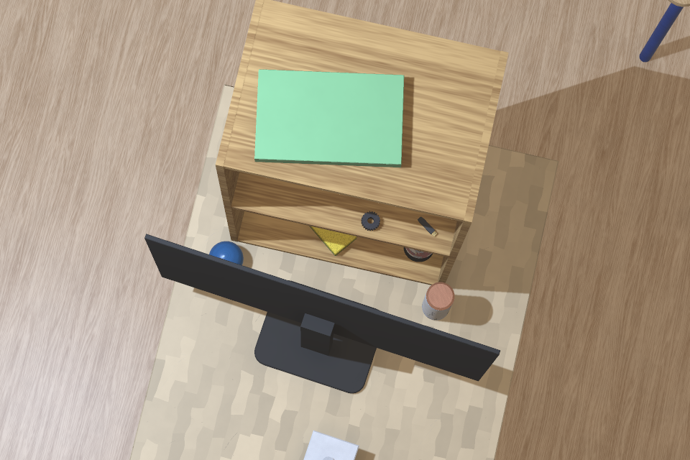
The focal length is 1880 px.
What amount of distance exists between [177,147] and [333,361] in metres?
1.017

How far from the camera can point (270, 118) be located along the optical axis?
2.995 metres

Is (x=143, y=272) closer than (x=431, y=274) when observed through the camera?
No

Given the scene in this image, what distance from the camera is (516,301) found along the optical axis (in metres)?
3.618

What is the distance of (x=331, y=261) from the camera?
361.3 centimetres

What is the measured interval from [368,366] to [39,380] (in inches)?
41.04

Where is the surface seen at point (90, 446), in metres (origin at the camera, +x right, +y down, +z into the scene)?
(-0.578, 0.492, 4.278)

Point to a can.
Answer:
[438, 301]

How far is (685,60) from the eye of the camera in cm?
448.3

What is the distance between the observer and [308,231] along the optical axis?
3623 mm

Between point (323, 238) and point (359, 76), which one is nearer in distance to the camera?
point (359, 76)

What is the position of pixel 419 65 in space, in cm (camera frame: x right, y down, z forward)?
(12.0, -26.5, 304.0)

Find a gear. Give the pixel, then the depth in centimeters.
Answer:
[371, 216], 329.7 centimeters

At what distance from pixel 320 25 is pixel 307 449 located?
0.862 metres

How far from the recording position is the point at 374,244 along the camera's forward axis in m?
3.621

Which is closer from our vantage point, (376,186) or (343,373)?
(376,186)

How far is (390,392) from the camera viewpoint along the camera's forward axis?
11.745ft

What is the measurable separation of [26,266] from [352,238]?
1070 millimetres

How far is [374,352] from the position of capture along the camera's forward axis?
3584mm
